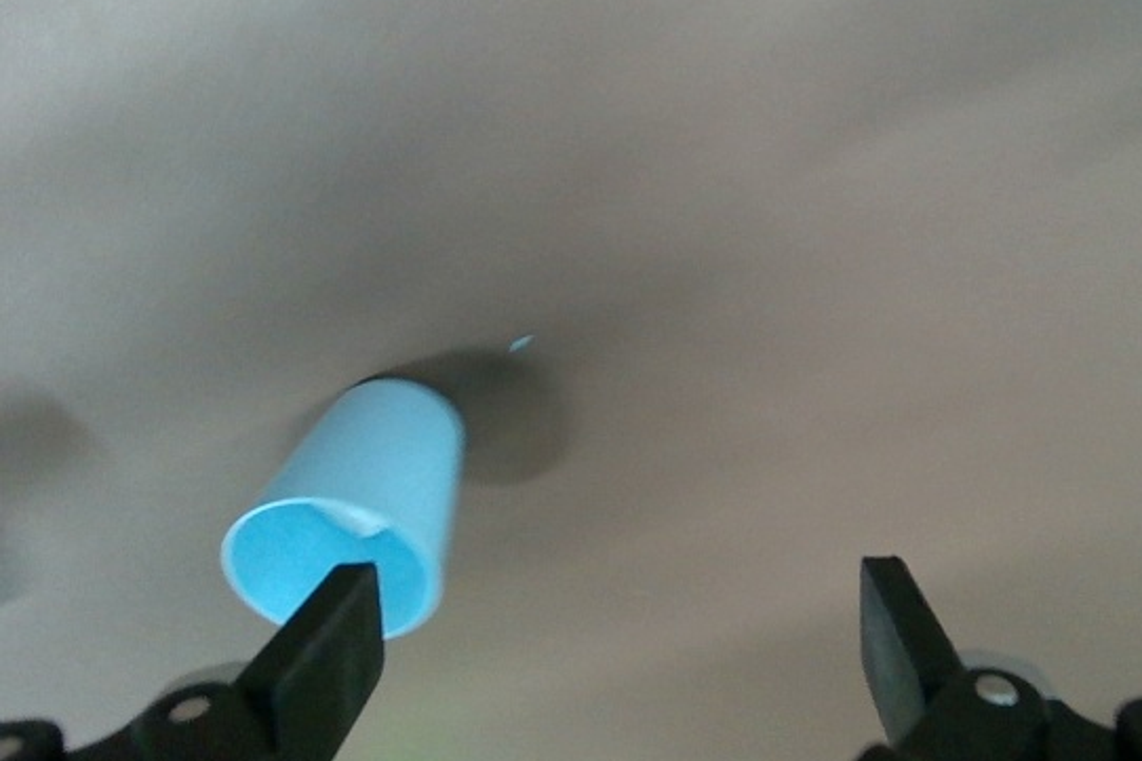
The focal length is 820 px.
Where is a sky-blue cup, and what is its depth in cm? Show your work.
Position in the image: (367, 490)
Edges: (265, 489), (452, 519)
Size in the image = √((452 - 265)² + (519 - 489)²) = 189 px
True size ≈ 6.2 cm
Distance from the camera = focal length · true size / size in the image = 820 · 6.2 / 189 = 26.9 cm
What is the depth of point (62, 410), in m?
0.356
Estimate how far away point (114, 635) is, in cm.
42.9
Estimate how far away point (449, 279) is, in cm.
32.3
